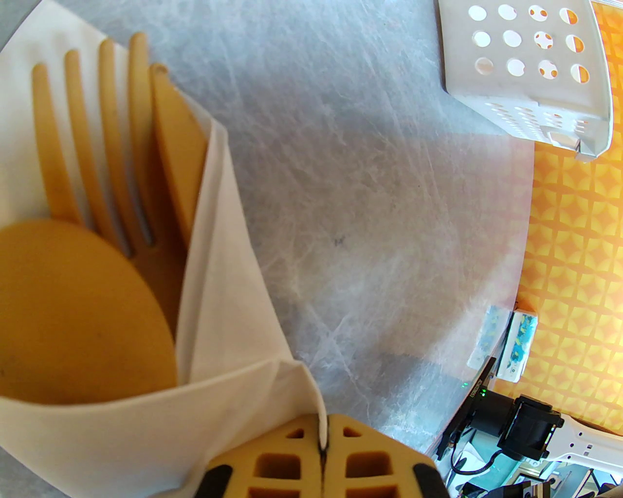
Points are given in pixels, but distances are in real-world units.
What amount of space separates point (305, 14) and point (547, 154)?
0.622 m

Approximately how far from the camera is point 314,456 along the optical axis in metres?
0.065

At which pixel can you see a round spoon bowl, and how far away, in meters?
(73,312), 0.041 meters

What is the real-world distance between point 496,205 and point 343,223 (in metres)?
0.212

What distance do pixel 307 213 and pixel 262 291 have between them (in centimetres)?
2.5

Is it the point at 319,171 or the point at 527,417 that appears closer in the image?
the point at 319,171

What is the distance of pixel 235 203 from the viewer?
6.6cm

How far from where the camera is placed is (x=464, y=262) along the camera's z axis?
0.657 feet

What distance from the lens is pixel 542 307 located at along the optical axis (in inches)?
21.74

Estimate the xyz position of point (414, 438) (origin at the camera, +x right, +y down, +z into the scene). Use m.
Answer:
(0.085, 0.150, 0.232)

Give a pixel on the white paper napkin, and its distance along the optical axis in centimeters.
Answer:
[229, 312], 6.7 centimeters

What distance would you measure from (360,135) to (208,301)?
2.62 inches

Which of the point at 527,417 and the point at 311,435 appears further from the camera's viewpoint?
the point at 527,417

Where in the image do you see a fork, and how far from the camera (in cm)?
(88, 142), 4.2 cm

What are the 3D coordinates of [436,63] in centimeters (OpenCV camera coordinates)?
(5.8, -9.1, 12.3)

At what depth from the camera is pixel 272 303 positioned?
0.273ft

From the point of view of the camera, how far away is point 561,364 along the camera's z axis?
1.753 feet

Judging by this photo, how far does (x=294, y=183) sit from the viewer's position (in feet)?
0.263

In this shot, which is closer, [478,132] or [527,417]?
[478,132]

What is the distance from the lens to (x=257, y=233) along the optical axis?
0.076 meters
